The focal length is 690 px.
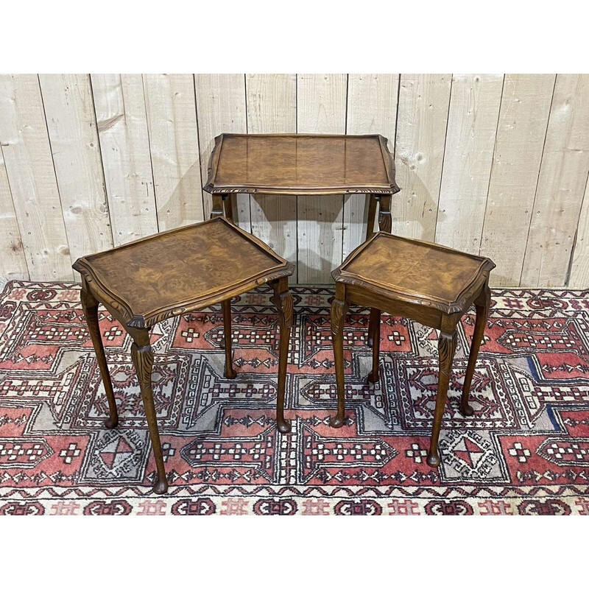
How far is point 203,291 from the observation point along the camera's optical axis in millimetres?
2086

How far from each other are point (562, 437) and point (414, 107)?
1450 millimetres

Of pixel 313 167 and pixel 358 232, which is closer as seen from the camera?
pixel 313 167

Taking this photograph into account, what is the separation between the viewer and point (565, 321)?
121 inches

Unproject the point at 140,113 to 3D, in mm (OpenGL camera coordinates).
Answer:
(-661, 777, -2938)

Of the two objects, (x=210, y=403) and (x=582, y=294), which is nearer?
(x=210, y=403)

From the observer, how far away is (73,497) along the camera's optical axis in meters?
2.26

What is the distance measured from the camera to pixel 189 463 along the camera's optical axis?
239 centimetres

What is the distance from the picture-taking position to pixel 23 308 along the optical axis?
10.4 ft

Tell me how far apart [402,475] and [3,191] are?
86.5 inches

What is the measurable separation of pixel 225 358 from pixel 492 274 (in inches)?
54.8

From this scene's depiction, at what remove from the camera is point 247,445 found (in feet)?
8.05

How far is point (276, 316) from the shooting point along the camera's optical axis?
10.3 ft

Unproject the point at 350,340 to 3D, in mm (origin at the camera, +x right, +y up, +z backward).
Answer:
(241, -199, -2971)

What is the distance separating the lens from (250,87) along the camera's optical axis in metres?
2.88

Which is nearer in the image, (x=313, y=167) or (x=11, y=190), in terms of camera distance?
(x=313, y=167)

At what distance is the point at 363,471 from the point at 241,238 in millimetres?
902

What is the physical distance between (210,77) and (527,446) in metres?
1.91

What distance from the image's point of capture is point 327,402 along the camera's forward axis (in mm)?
2637

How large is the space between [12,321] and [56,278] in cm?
38

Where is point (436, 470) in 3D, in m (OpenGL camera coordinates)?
(0.49, -0.60, -2.36)
